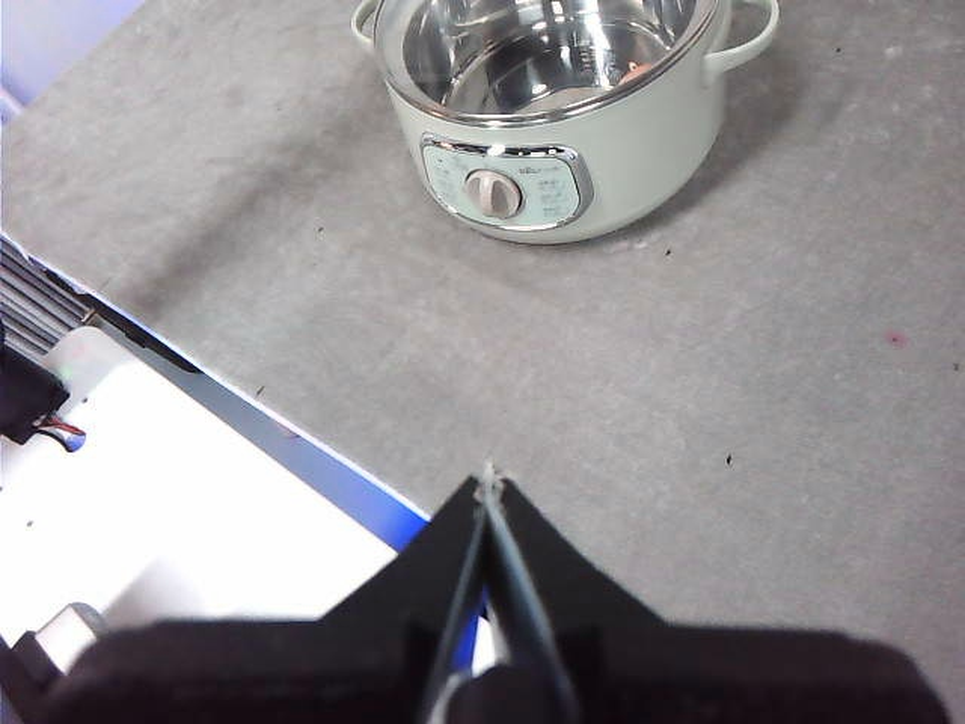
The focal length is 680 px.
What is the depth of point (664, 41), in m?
0.505
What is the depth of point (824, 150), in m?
0.505
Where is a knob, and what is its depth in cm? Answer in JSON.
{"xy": [493, 192], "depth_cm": 44.1}
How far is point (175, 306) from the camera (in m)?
0.582
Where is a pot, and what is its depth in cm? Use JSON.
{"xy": [558, 116], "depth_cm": 40.3}
